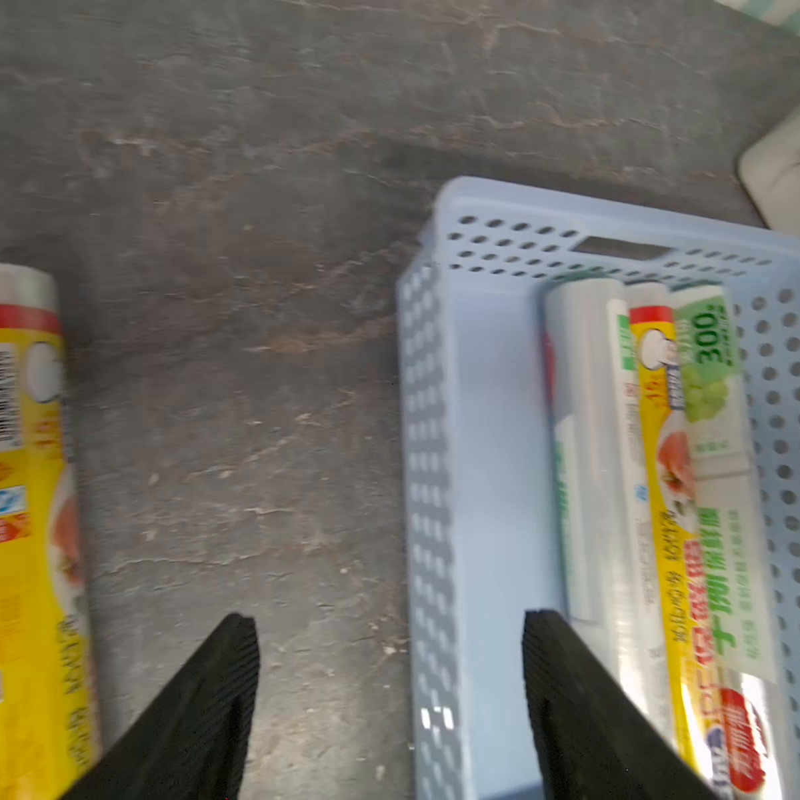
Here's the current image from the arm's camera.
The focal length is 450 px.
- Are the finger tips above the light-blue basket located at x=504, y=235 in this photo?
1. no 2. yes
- 1
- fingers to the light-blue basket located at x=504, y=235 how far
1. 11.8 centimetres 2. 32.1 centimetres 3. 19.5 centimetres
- 3
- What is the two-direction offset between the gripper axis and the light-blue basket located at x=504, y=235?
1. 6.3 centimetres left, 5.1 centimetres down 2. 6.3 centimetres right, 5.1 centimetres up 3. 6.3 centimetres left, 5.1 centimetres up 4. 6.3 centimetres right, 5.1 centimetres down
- 2
